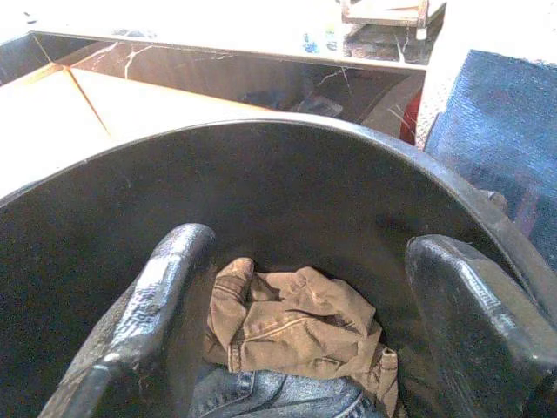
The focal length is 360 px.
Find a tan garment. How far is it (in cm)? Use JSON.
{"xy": [300, 322], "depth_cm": 26.7}
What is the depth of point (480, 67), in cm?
26.6
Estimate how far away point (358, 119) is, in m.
0.474
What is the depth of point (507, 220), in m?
0.126
